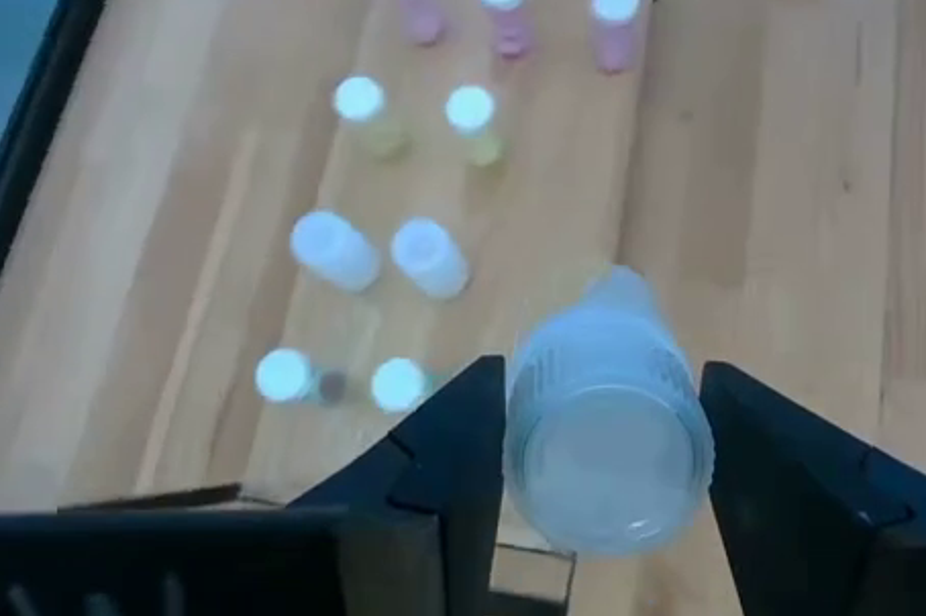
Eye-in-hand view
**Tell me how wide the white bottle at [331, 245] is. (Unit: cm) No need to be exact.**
3 cm

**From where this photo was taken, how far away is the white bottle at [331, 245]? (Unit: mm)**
357 mm

